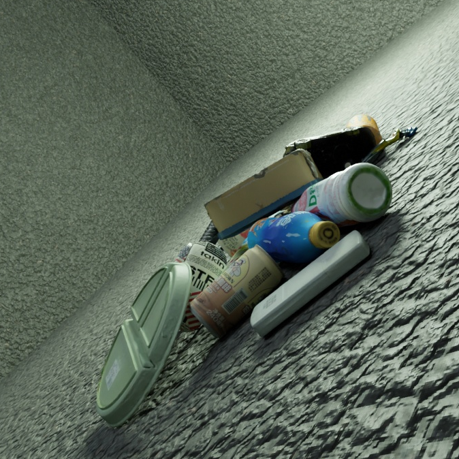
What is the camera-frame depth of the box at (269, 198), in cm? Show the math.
Edges: (213, 223), (314, 162)
Real size parallel to the image plane ≈ 17.2 cm
Size in the image = √((314 − 213)² + (223 − 162)²) = 118 px
Focal length ≈ 620 px
Distance = focal length × real size ÷ size in the image = 620 × 17.2 ÷ 118 = 90.4 cm
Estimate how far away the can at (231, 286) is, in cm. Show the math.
Edges: (201, 324), (271, 257)
Real size parallel to the image plane ≈ 12.1 cm
Size in the image = √((271 − 201)² + (324 − 257)²) = 97 px
Distance = focal length × real size ÷ size in the image = 620 × 12.1 ÷ 97 = 77.3 cm
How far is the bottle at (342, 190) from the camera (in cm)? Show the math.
Edges: (292, 211), (382, 170)
Real size parallel to the image plane ≈ 12.5 cm
Size in the image = √((382 − 292)² + (211 − 170)²) = 99 px
Distance = focal length × real size ÷ size in the image = 620 × 12.5 ÷ 99 = 78.3 cm
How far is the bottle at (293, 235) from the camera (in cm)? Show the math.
Edges: (246, 237), (340, 237)
Real size parallel to the image plane ≈ 11.8 cm
Size in the image = 340 − 246 = 94 px
Distance = focal length × real size ÷ size in the image = 620 × 11.8 ÷ 94 = 77.8 cm
